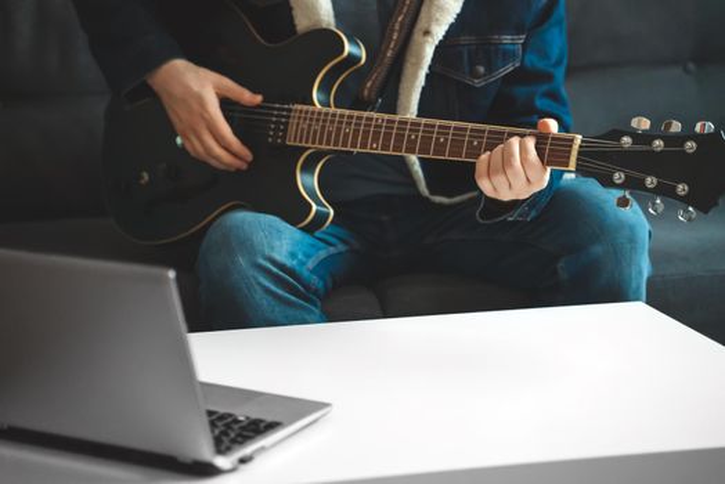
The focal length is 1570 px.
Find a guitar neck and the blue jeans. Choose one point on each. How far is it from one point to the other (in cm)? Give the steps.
Guitar neck: pixel (417, 136), depth ≈ 232.0 cm
Blue jeans: pixel (422, 241), depth ≈ 255.4 cm
Gap in the image plane ≈ 15.6 cm
Depth gap = 255.4 - 232.0 = 23.4 cm
Distance = √(gap in the image plane² + depth gap²) = √(15.6² + 23.4²) = 28.1 cm
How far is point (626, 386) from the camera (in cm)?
185.4
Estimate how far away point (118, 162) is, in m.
2.601
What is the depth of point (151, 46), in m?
2.528
